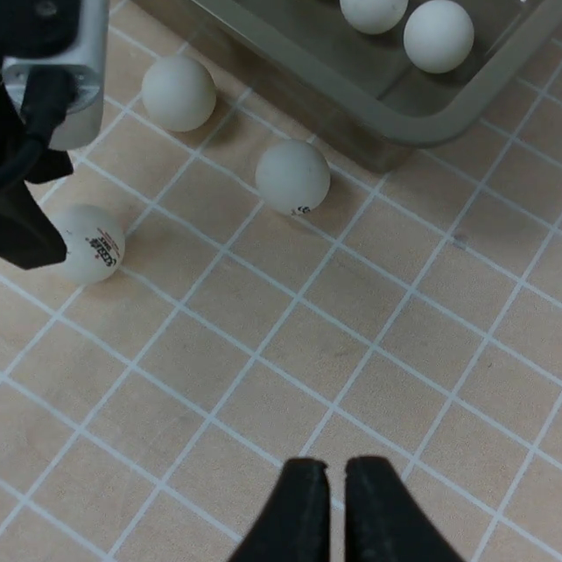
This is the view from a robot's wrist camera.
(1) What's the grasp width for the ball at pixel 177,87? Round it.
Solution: 4cm
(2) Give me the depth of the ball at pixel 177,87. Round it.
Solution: 42cm
